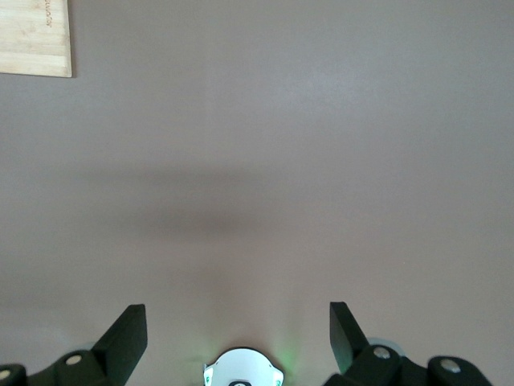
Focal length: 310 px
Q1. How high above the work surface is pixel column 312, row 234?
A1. Approx. 0.000 metres.

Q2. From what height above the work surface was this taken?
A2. Approx. 0.616 metres.

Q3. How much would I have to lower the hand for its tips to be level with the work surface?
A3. Approx. 0.470 metres.

